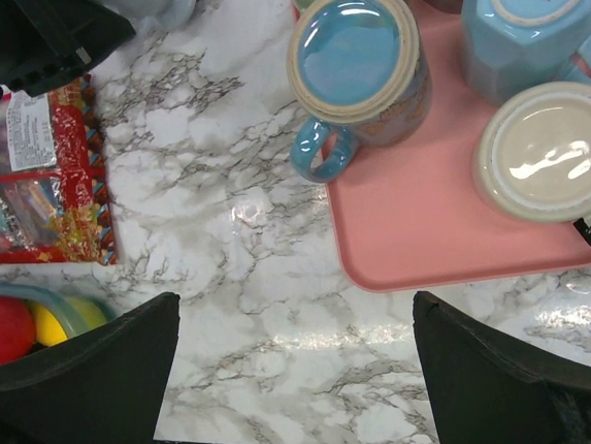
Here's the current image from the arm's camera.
Operator: Which way should the gripper move sideways to get away from the blue mug near 355,61, left or right?
Robot: left
Operator: If the blue mug near 355,61 stays put, which way does the cream mug near 551,154 go to reach it, right or left?
Robot: left
